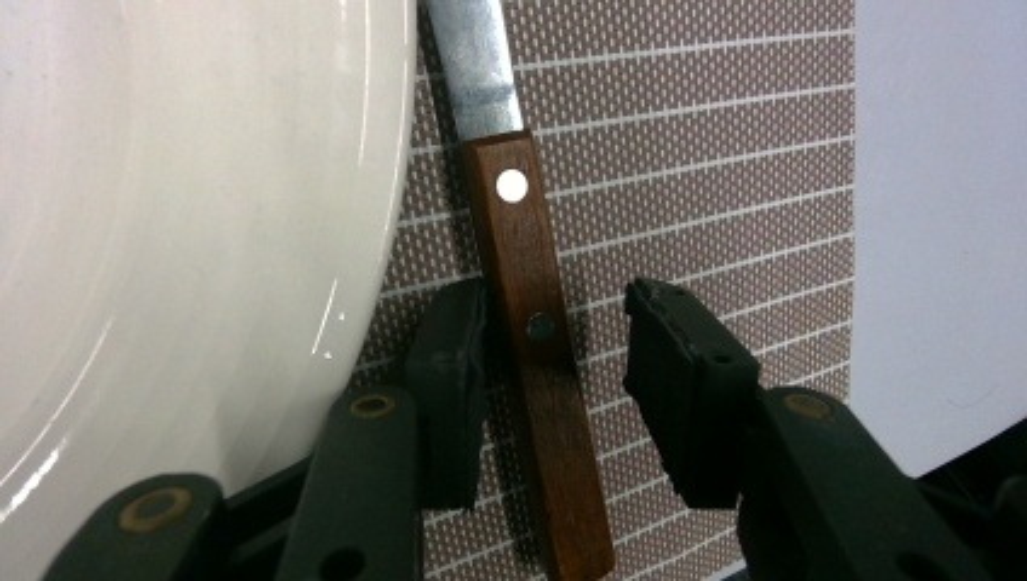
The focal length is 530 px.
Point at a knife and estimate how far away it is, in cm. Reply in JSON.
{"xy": [500, 151], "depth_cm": 9.4}
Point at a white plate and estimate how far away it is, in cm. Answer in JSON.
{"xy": [204, 114], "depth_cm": 5.9}
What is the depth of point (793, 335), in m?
0.141
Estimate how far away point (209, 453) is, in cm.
6.2
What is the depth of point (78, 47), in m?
0.061
